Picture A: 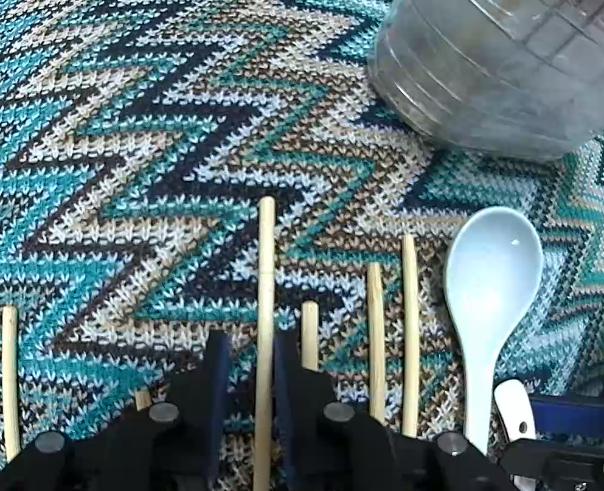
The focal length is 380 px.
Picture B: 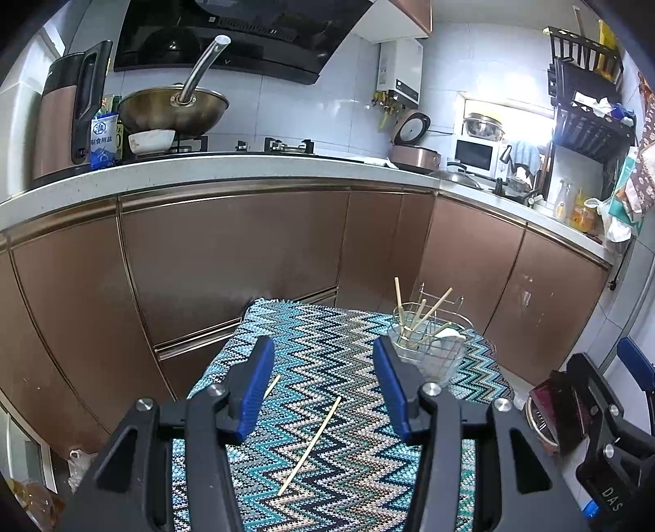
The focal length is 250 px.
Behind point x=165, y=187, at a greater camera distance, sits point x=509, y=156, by 56.1 cm.
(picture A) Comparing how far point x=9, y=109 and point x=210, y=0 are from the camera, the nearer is point x=9, y=109.
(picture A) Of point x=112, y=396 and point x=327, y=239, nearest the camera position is point x=112, y=396.
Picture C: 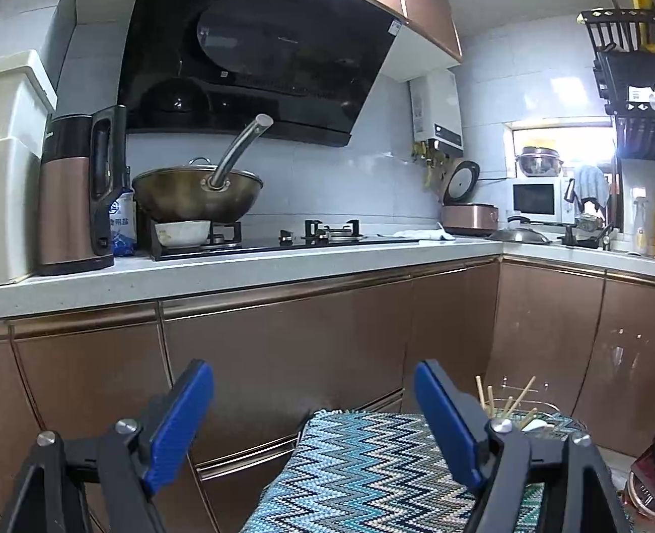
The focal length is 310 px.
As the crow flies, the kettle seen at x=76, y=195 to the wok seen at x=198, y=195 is 25.8 cm.
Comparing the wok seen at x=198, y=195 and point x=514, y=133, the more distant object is point x=514, y=133.
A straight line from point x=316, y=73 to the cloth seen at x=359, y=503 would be 110.7 cm long.
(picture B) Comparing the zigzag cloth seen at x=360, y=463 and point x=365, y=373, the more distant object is point x=365, y=373.
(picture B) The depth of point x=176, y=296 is 44.7 cm.
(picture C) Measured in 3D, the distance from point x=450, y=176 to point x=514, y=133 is 56.5 cm.
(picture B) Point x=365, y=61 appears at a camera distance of 107.0 cm.
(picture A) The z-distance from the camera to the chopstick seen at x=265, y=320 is 12.3 cm.
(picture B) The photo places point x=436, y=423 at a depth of 6.2 cm.
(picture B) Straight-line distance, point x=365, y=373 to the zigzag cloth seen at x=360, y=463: 17.8 cm.
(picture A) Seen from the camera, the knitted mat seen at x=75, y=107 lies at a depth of 12.9 cm.
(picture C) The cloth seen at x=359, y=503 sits 35.7 cm from the camera.
